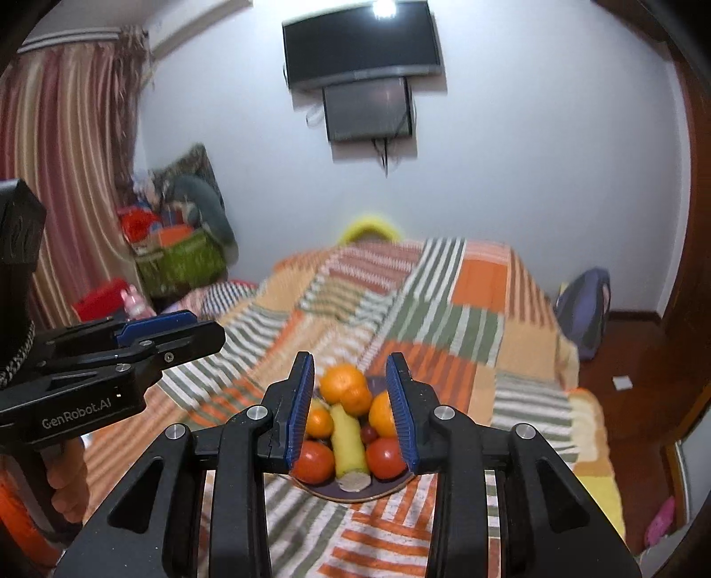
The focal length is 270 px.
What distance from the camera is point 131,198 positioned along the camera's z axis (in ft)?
4.823

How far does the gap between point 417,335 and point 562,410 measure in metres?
0.281

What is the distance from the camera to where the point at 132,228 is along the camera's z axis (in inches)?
51.19

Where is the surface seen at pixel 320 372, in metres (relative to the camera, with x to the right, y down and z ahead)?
(-0.042, 0.120, 0.415)

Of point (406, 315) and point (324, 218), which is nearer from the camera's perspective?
point (406, 315)

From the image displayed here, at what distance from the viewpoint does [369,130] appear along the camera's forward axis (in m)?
1.078

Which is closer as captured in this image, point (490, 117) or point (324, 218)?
point (490, 117)

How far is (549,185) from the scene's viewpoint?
1.002 meters

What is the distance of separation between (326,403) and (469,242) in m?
0.584

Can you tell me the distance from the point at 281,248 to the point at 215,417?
1354mm

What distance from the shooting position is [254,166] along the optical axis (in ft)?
4.544

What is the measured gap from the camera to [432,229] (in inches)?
51.69

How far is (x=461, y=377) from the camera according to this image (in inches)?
15.24

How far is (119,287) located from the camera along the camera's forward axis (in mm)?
833

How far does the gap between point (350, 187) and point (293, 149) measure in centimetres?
37.6

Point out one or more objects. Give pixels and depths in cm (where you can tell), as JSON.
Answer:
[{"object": "backpack", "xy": [582, 311], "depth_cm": 96.8}, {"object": "patchwork bedspread", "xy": [444, 311], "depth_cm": 50.5}, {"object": "TV", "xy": [362, 43]}]

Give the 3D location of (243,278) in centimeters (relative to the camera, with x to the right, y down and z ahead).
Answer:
(-71.5, -11.7, 180.0)

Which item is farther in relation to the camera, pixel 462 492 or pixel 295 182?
pixel 295 182
